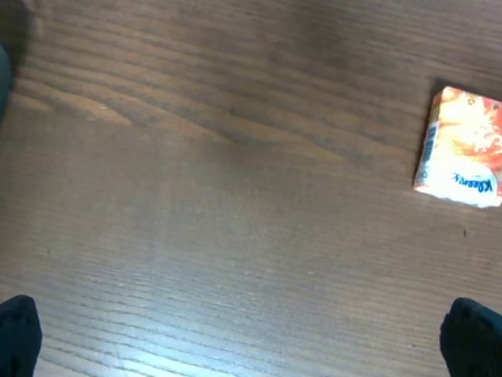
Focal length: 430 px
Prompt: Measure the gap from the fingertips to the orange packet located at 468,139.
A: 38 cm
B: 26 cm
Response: B

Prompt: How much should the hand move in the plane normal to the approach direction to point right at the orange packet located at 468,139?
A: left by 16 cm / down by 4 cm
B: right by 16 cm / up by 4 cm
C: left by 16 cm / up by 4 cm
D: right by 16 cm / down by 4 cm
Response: D

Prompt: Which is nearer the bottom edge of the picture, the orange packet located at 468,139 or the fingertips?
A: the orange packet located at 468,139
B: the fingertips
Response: B

